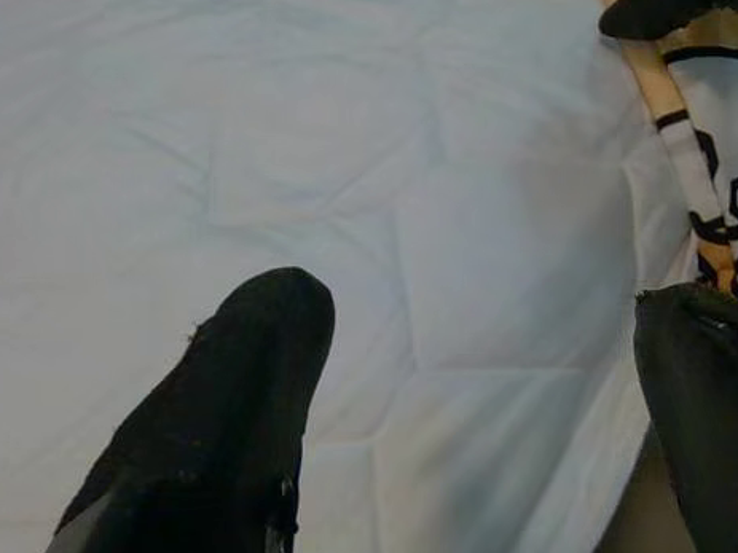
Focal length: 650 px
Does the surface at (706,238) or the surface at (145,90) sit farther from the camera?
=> The surface at (145,90)
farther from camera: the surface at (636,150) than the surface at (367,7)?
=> No
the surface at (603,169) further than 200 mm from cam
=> Yes
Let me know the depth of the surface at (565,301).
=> 263 mm
